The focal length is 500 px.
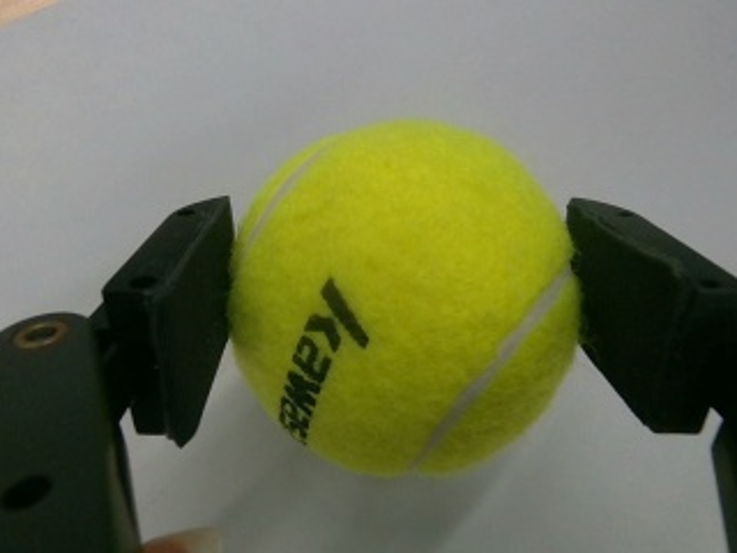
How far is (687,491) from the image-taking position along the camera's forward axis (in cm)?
13.4

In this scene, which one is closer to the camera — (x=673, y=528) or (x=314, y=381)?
(x=314, y=381)

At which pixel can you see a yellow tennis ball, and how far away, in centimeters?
[401,300], 6.1 centimeters

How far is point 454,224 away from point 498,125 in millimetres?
137

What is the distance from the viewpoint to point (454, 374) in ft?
0.207

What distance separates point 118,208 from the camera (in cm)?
15.9

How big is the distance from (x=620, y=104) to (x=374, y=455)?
0.183 m

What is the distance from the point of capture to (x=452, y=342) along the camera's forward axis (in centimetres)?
6.2

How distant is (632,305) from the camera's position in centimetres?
8.0

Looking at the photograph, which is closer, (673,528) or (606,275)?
(606,275)

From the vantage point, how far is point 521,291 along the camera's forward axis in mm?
65

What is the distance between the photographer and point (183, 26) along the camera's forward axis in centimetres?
19.6

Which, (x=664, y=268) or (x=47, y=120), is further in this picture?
(x=47, y=120)

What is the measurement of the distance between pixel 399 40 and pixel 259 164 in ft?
0.271

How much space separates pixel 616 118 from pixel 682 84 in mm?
40

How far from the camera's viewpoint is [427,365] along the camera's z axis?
0.062 meters

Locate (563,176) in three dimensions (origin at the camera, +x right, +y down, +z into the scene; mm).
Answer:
(69, -36, 177)

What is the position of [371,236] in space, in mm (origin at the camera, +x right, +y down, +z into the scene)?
(0, -5, 62)
